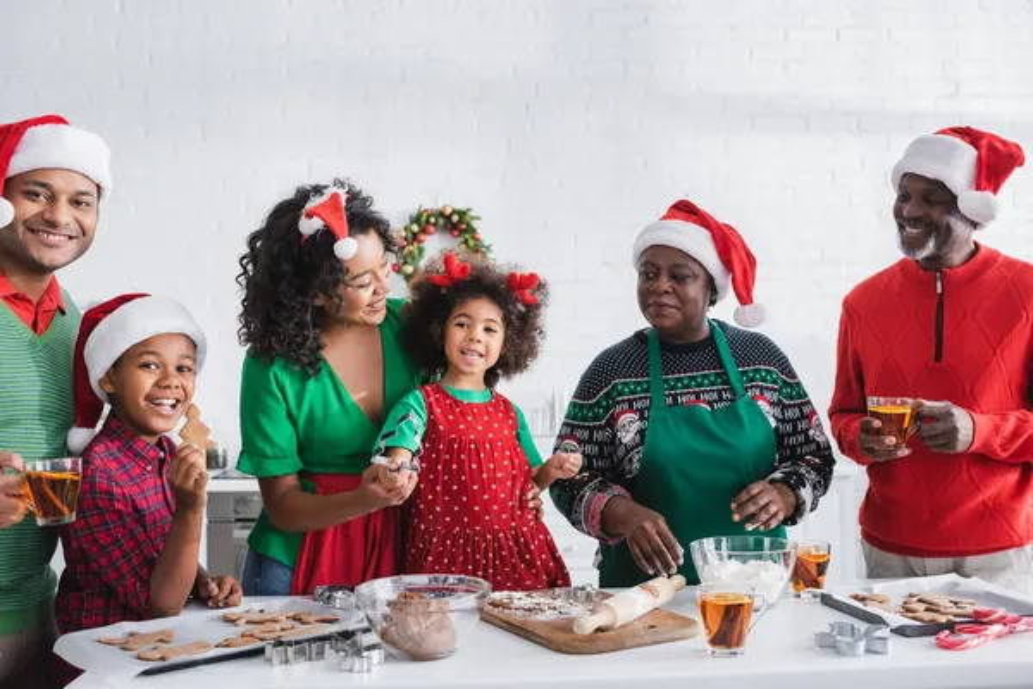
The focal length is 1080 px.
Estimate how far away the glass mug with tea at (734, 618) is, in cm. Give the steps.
Edges: (730, 583), (730, 655)
Real size parallel to the image plane ~ 11.6 cm
Apparent size = 655 - 583 = 72 px
Distance from the camera = focal length * real size / apparent size = 1080 * 11.6 / 72 = 174.0 cm
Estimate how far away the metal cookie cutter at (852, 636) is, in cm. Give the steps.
Edges: (814, 634), (889, 644)
Real size parallel to the image plane ~ 12.3 cm
Apparent size = sqrt((889 - 814)**2 + (644 - 634)**2) = 76 px
Distance from the camera = focal length * real size / apparent size = 1080 * 12.3 / 76 = 174.8 cm
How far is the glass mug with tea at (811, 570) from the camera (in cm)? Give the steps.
Edges: (815, 541), (807, 590)
Real size parallel to the image plane ~ 9.7 cm
Apparent size = sqrt((815 - 807)**2 + (590 - 541)**2) = 50 px
Distance from the camera = focal length * real size / apparent size = 1080 * 9.7 / 50 = 209.5 cm
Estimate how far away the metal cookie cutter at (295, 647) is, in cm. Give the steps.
Edges: (264, 647), (333, 639)
Real size parallel to the image plane ~ 11.1 cm
Apparent size = sqrt((333 - 264)**2 + (647 - 639)**2) = 69 px
Distance from the camera = focal length * real size / apparent size = 1080 * 11.1 / 69 = 173.7 cm
